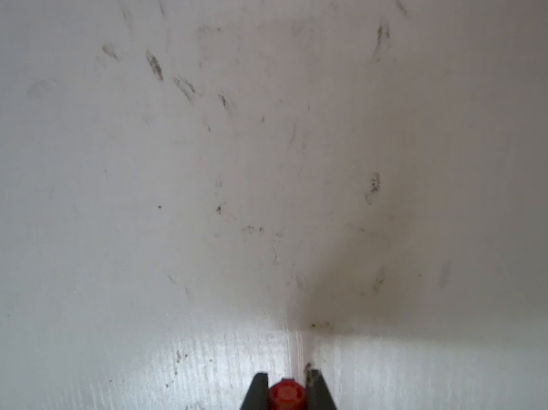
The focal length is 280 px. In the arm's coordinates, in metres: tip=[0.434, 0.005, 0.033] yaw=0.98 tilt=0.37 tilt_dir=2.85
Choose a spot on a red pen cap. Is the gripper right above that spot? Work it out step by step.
Red pen cap: pixel (287, 393)
Spot straight below the gripper: (290, 350)
Error right in the picture ≈ 0.003 m
Error up in the picture ≈ 0.008 m (measured in the arm's xy plane; from this camera angle, the point appears below the landing spot)
Picture right, in the arm's axes = (cos(yaw), sin(yaw)) = (cos(0.98), sin(0.98)) = (0.557, 0.830)
Picture up, in the arm's axes = (-sin(yaw), cos(yaw)) = (-0.830, 0.557)
Move = error right × picture right + error up × picture up = 0.003 × (0.557, 0.830) + 0.008 × (-0.830, 0.557) = (-0.005, 0.007) m
Goal = tip + move = (0.434, 0.005) + (-0.005, 0.007) = (0.429, 0.012) m
Distance to move = √((-0.005)² + 0.007²) = 0.009 m
Lined up (within 0.02 m)? 0.009 < 0.02, so yes
